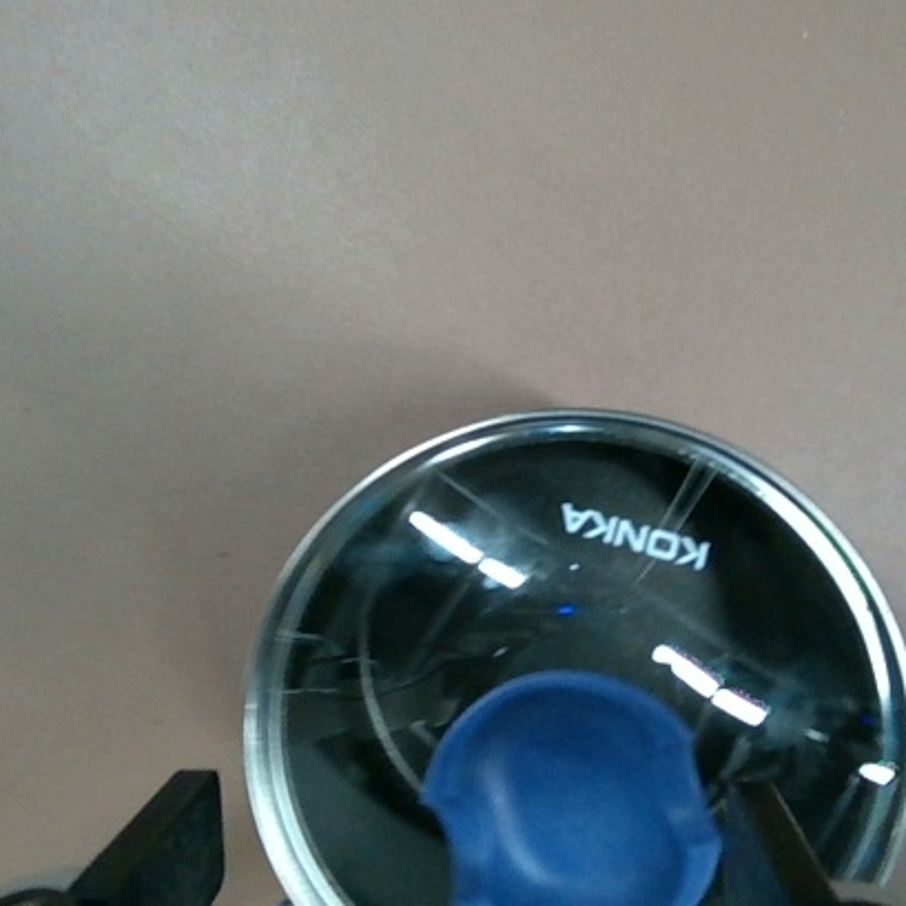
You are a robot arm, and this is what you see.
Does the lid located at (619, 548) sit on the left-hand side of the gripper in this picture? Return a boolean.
false
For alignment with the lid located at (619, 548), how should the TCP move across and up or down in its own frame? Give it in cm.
Right by 3.3 centimeters, then up by 4.6 centimeters.
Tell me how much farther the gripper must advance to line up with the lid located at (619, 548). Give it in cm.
Approximately 5.5 centimeters.
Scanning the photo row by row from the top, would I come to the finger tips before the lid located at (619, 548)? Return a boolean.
False.
